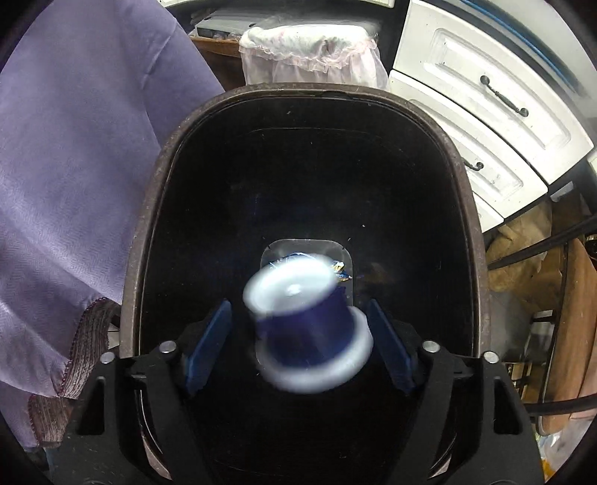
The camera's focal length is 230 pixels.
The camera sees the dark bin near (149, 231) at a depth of 120 millimetres.
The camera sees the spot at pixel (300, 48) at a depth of 355 millimetres.
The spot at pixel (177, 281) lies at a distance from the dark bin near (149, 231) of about 47 millimetres.
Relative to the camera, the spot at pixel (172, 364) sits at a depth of 61 millimetres.
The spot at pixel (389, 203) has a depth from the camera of 225 millimetres.
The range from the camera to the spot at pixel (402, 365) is 66 millimetres.
